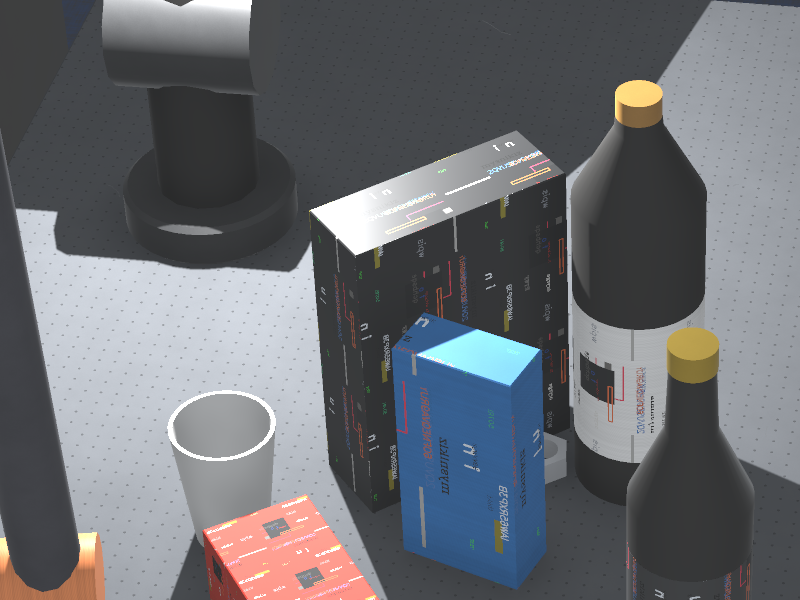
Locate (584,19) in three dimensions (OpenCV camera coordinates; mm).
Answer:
(154, -234, 2596)

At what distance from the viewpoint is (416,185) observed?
6.710ft

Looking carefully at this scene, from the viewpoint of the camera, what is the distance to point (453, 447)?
2.010 m

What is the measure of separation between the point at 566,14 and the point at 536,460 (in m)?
0.675

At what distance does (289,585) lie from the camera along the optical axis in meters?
1.978

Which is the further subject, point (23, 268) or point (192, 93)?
point (192, 93)

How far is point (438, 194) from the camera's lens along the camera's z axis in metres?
2.036

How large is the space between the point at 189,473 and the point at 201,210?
13.74 inches

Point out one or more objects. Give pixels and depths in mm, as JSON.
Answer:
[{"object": "bottle", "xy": [690, 491], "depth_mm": 1812}]

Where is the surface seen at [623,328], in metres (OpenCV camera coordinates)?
(0.146, 0.019, 2.024)

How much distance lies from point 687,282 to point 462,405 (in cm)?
16.9

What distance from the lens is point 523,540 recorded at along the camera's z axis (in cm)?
204.4

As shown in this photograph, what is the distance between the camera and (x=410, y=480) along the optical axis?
6.727ft

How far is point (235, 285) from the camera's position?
2.333 meters

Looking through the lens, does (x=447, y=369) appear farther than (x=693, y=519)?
Yes

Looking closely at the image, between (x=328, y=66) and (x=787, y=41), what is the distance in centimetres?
37.8

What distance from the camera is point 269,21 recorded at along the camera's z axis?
229.8cm

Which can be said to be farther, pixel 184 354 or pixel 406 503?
pixel 184 354
